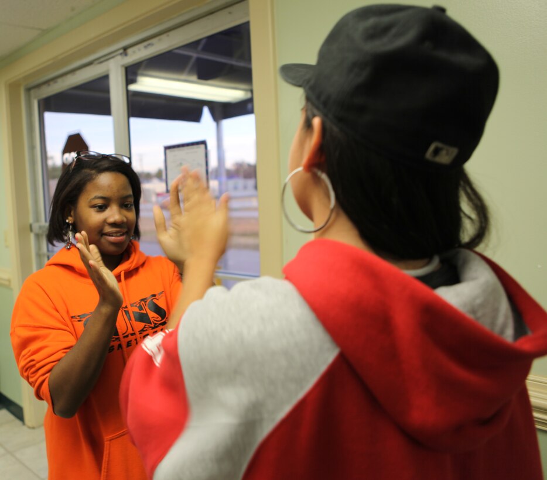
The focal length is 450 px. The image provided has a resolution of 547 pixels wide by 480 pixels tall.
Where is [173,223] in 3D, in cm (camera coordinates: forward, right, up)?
(76, -17, 3)

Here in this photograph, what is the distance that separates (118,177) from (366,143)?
3.48ft

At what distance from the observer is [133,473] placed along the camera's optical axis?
3.68 ft

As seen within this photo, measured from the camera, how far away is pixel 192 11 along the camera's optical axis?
1975mm

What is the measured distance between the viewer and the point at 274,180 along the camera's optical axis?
5.28 feet

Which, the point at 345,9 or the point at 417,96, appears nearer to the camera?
the point at 417,96

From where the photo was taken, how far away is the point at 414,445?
52 centimetres

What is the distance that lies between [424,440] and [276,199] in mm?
1190

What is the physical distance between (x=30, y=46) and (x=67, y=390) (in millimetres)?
2639

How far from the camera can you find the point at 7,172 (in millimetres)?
3172

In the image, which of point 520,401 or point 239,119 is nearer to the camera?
point 520,401

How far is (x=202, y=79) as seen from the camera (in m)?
2.14

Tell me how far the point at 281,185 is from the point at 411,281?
1.16 meters

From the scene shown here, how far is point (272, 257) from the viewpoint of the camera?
1.66 meters

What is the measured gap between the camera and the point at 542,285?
110 centimetres

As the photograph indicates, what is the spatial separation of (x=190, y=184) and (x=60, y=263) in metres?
0.73

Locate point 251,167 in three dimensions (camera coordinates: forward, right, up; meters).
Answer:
(1.92, -0.09, 0.31)

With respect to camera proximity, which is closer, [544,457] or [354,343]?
[354,343]

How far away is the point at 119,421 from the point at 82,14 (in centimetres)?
221

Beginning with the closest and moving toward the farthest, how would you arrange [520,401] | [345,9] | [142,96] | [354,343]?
[354,343]
[520,401]
[345,9]
[142,96]

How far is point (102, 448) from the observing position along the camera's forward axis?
3.72ft

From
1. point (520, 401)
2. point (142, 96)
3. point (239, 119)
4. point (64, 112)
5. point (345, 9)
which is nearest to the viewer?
point (520, 401)

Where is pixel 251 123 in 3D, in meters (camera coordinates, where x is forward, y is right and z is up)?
(1.91, -0.09, 0.50)
